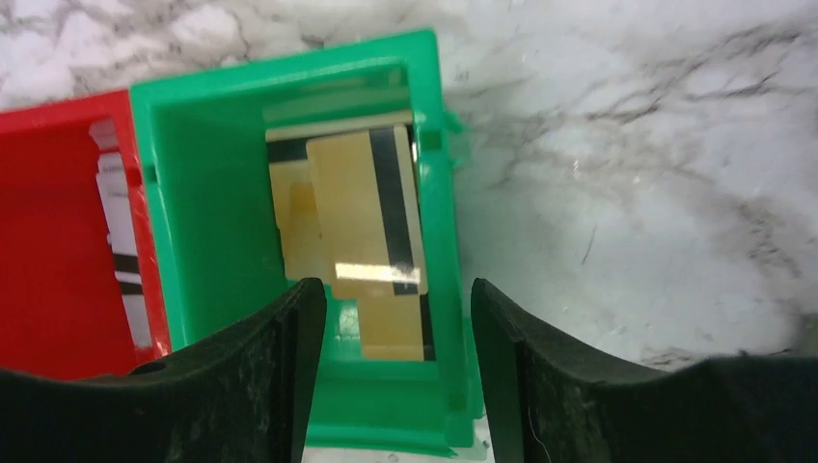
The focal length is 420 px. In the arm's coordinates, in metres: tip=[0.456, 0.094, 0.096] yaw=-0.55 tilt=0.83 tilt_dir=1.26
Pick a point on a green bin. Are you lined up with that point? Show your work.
Green bin: at (208, 174)
Where the gripper would land if lowered straight down: (436, 259)
Offset right in the picture ≈ -0.089 m
Offset up in the picture ≈ 0.043 m
Picture right, in the arm's axes = (cos(yaw), sin(yaw)) = (cos(-0.55), sin(-0.55)) = (0.853, -0.523)
Picture up, in the arm's axes = (-sin(yaw), cos(yaw)) = (0.523, 0.853)
Move = offset right × picture right + offset up × picture up = -0.089 × (0.853, -0.523) + 0.043 × (0.523, 0.853) = (-0.053, 0.083) m
Goal = tip + move = (0.456, 0.094) + (-0.053, 0.083) = (0.403, 0.177) m
Distance to move = √((-0.053)² + 0.083²) = 0.098 m
Lined up (within 0.02 m)? 0.098 ≥ 0.02, so no
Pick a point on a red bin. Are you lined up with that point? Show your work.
Red bin: at (67, 341)
Where the gripper would land if lowered straight down: (436, 259)
Offset right in the picture ≈ -0.205 m
Offset up in the picture ≈ -0.047 m
Picture right, in the arm's axes = (cos(yaw), sin(yaw)) = (cos(-0.55), sin(-0.55)) = (0.853, -0.523)
Picture up, in the arm's axes = (-sin(yaw), cos(yaw)) = (0.523, 0.853)
Move = offset right × picture right + offset up × picture up = -0.205 × (0.853, -0.523) + (-0.047) × (0.523, 0.853) = (-0.199, 0.067) m
Goal = tip + move = (0.456, 0.094) + (-0.199, 0.067) = (0.257, 0.161) m
Distance to move = √((-0.199)² + 0.067²) = 0.210 m
Lined up (within 0.02 m)? 0.210 ≥ 0.02, so no
